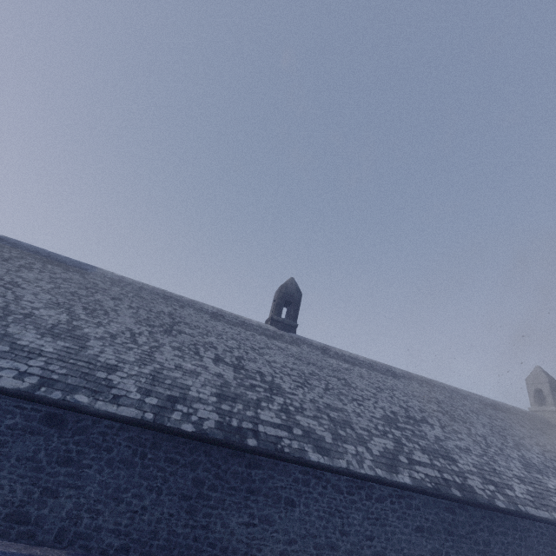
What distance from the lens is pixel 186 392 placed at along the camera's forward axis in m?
9.50

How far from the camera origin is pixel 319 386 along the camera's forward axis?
44.1 feet

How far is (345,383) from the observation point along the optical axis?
579 inches

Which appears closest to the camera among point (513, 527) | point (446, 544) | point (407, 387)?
point (446, 544)

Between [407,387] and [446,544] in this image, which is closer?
[446,544]

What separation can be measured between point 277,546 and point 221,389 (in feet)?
15.5

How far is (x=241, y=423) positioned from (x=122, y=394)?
12.6ft

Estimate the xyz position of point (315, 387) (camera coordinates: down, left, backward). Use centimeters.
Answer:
(518, -180, -1322)

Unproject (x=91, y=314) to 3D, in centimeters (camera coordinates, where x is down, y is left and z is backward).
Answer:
(150, 759, -1133)

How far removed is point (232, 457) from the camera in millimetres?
8352

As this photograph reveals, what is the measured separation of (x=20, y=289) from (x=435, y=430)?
19.4 meters

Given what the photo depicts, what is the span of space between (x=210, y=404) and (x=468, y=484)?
10504mm

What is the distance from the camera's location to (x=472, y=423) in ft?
52.0

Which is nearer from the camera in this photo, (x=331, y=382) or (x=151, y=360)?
(x=151, y=360)

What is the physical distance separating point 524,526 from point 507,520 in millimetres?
809

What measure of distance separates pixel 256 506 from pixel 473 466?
9.95 m

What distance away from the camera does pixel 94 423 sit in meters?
7.62

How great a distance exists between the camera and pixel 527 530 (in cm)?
1048

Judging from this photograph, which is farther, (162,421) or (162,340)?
(162,340)

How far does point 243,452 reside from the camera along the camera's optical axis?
8.49 metres

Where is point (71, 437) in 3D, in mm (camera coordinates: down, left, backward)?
(4220, 5462, -7359)

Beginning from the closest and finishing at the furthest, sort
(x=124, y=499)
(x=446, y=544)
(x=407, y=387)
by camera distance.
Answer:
(x=124, y=499) < (x=446, y=544) < (x=407, y=387)

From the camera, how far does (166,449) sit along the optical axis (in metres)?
7.91
